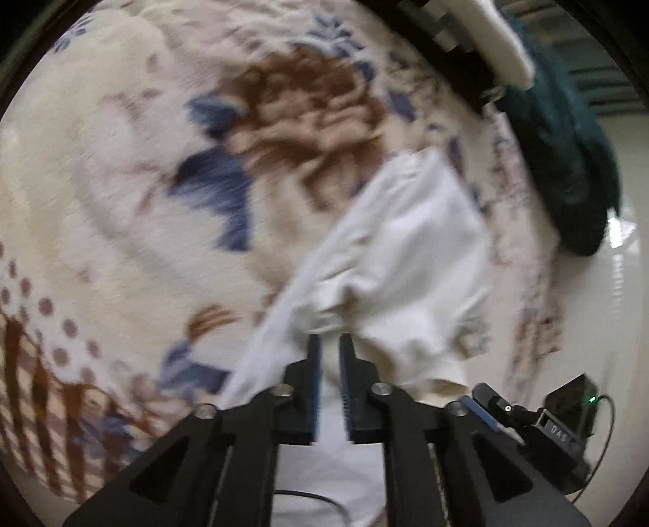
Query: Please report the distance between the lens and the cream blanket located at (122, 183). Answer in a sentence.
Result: I'd say 9.9 cm.
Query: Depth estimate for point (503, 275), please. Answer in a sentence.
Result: It's about 31.0 cm away.
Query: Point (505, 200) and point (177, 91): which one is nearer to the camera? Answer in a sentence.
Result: It looks like point (177, 91) is nearer.
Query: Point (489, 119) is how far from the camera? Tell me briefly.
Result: About 32.0 cm.
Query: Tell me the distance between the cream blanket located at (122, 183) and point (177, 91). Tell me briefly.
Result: Around 7.1 cm.
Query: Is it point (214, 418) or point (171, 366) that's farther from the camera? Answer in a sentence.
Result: Point (171, 366) is the farther one.
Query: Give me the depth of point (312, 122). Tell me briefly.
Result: Depth: 15.5 cm.
